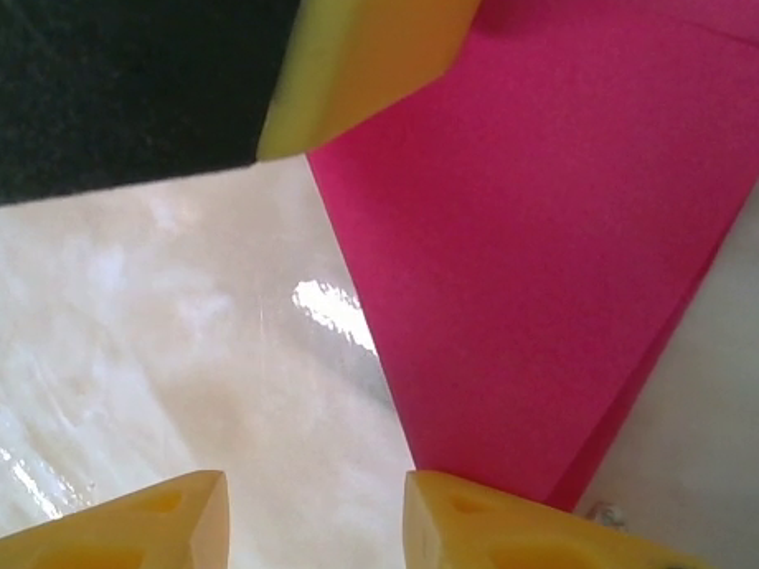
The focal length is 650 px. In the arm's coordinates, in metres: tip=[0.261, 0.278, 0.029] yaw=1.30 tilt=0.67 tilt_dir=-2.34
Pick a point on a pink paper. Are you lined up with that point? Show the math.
Pink paper: at (535, 208)
Spot straight below the gripper: (387, 448)
Error right in the image ≈ 0.024 m
Error up in the image ≈ 0.042 m
Image right, in the arm's axes = (cos(yaw), sin(yaw)) = (cos(1.30), sin(1.30)) = (0.267, 0.964)
Image up, in the arm's axes = (-sin(yaw), cos(yaw)) = (-0.964, 0.267)
Move = error right × image right + error up × image up = 0.024 × (0.267, 0.964) + 0.042 × (-0.964, 0.267) = (-0.034, 0.034) m
Target = tip + move = (0.261, 0.278) + (-0.034, 0.034) = (0.227, 0.312) m
Length of the move = √((-0.034)² + 0.034²) = 0.048 m
Lined up (within 0.02 m)? 0.048 ≥ 0.02, so no
